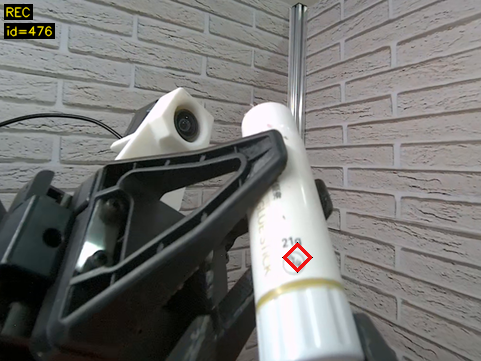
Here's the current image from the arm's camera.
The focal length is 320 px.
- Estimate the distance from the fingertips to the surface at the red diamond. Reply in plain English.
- From the end effector fingertips to the surface at the red diamond it is 27 mm.
